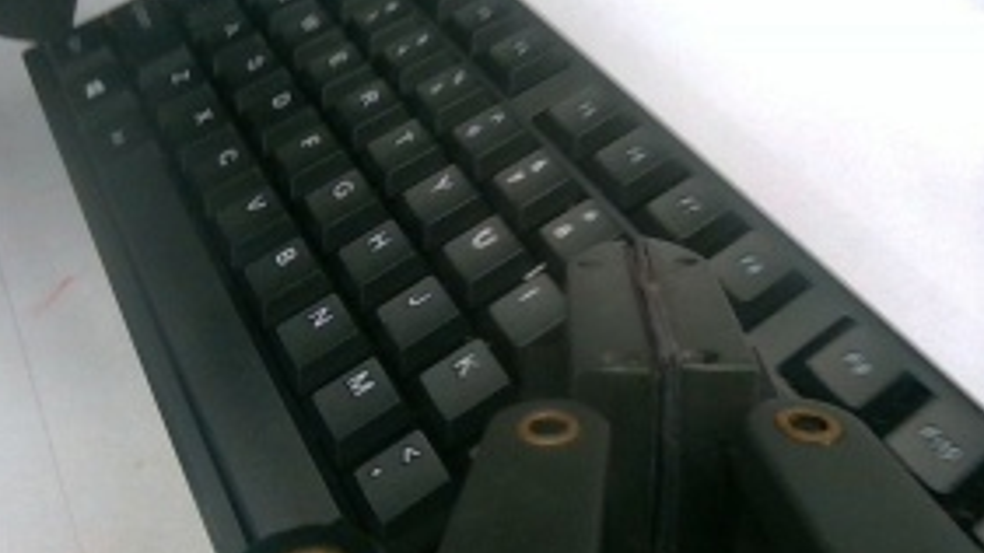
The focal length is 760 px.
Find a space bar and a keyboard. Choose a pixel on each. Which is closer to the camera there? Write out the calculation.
Space bar: pixel (281, 498), depth ~ 13.9 cm
Keyboard: pixel (355, 148), depth ~ 18.7 cm
Compare the depths: 13.9 < 18.7
Closer to the camera: space bar
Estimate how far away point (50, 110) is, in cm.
21.2
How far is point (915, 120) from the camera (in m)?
0.20
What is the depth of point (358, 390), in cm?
14.8
